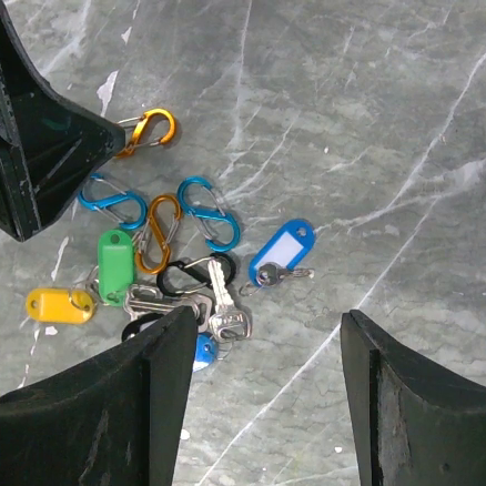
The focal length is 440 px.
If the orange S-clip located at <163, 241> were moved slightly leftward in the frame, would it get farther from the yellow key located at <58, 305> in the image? no
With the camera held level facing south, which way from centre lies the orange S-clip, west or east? east
